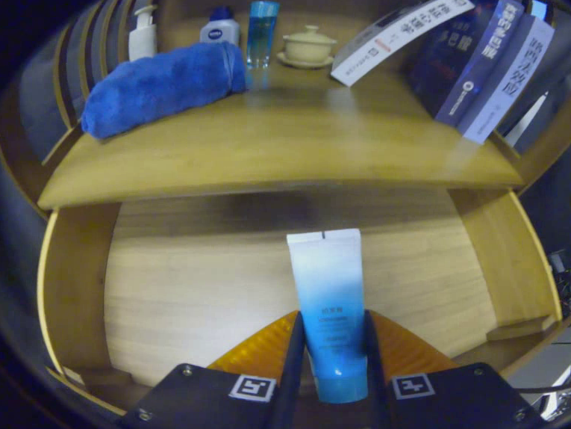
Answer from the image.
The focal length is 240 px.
Input: Would the open drawer at pixel (189, 297) be more than 10 cm from the camera in this shot?
(A) Yes (B) No
Output: A
Input: Give me the direct distance from the open drawer at pixel (189, 297) to the countertop at pixel (270, 147).
(A) 8.3 cm (B) 18.1 cm
Output: B
Input: Is it the case that the countertop at pixel (270, 147) lies farther from the camera than the tube at pixel (329, 305)?
(A) No (B) Yes
Output: B
Input: Can you tell how far pixel (231, 357) is from the camera?
(A) 5.4 cm (B) 8.9 cm
Output: B
Input: What distance separates pixel (434, 193) from the camera?
(A) 30.9 cm (B) 21.4 cm
Output: A
Input: pixel (281, 149) or pixel (490, 267) nearer to camera
(A) pixel (281, 149) (B) pixel (490, 267)
Output: A
Input: How far would I have to move to get from the tube at pixel (329, 305) to pixel (281, 149) in a straight line?
(A) 4.3 cm (B) 7.6 cm (C) 13.5 cm (D) 2.4 cm
Output: C
Input: Pixel (275, 150) is less than 40 cm from camera, true?
(A) No (B) Yes
Output: B
